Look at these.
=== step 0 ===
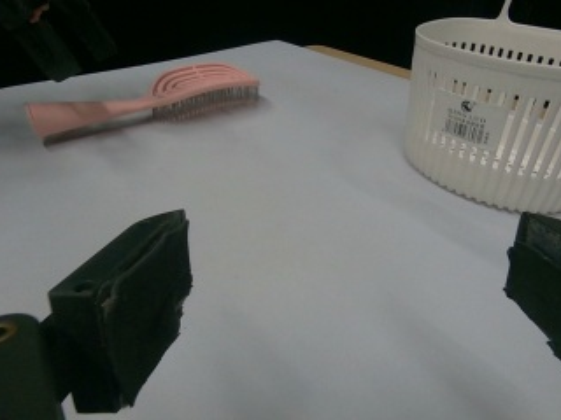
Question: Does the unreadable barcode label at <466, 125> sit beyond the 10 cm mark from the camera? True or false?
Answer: true

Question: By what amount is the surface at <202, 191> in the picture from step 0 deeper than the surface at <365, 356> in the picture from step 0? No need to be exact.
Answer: around 12 cm

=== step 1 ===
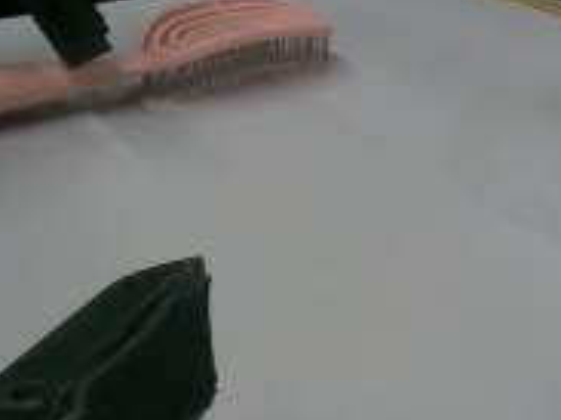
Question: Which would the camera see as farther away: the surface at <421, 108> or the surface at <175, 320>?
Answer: the surface at <421, 108>

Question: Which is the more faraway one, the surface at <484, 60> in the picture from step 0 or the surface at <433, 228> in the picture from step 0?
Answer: the surface at <433, 228> in the picture from step 0

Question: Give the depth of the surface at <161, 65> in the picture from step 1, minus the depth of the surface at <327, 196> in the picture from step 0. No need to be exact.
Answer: 12 cm

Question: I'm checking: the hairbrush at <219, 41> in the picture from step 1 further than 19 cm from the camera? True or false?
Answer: true

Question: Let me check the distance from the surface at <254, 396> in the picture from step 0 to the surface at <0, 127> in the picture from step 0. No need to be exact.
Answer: around 40 cm

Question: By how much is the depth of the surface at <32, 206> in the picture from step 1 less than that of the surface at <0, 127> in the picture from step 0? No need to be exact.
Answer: 8 cm

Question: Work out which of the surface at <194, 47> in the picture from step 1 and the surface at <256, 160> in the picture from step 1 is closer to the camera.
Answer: the surface at <256, 160> in the picture from step 1

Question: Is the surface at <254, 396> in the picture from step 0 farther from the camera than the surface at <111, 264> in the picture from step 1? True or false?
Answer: false

